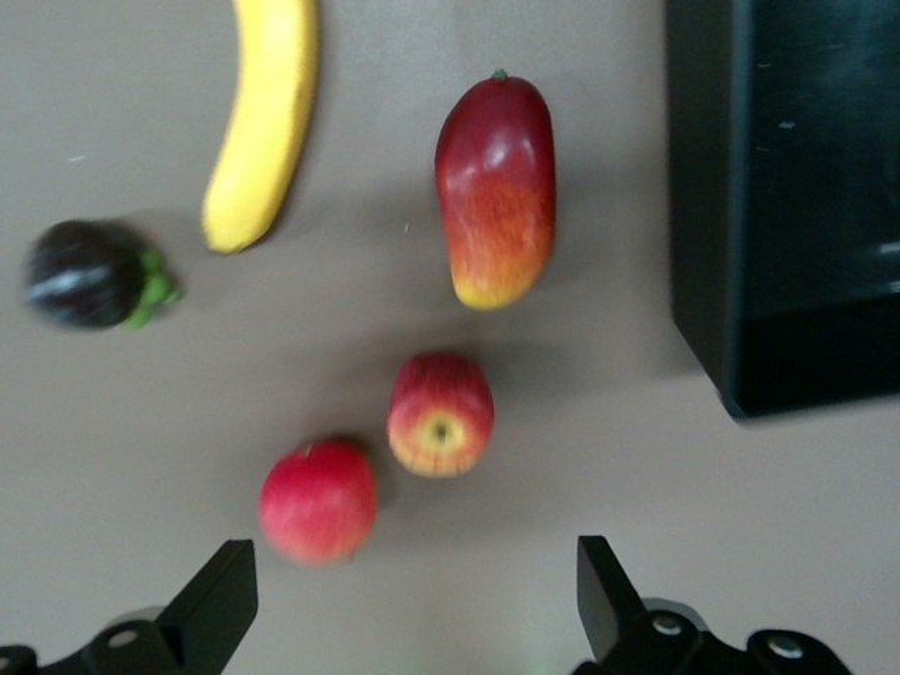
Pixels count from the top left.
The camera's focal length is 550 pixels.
Which side of the apple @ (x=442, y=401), left or right in the camera view, faces away from the banana?
(A) right
(B) left
-> A
Trimming the image from the bottom edge upward, which of the banana or the apple stays visible longer?
(A) the apple
(B) the banana
-> B
For a narrow frame that holds only half the photo, left or right, which half should go in so the banana is included?
(A) right
(B) left
-> B
